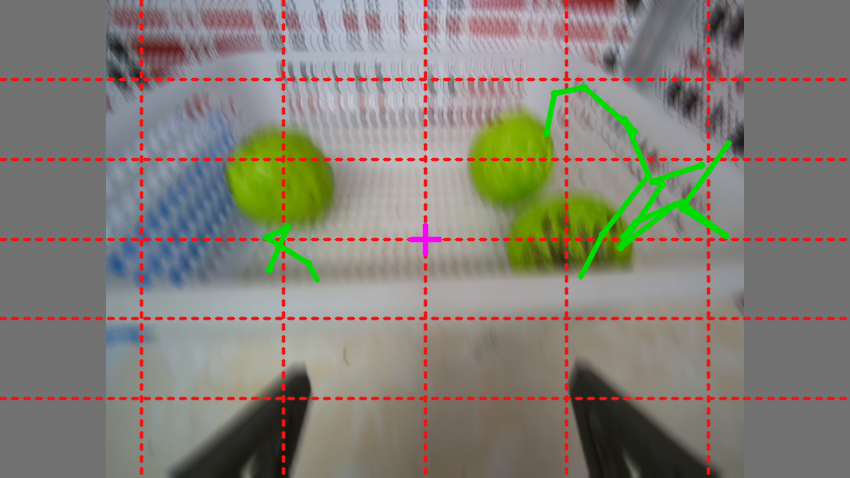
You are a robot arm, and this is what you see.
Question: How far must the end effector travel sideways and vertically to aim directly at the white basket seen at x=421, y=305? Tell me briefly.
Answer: 0.5 centimetres left and 2.7 centimetres up, roughly.

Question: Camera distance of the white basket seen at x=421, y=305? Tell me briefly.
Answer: Looks like 9.1 centimetres.

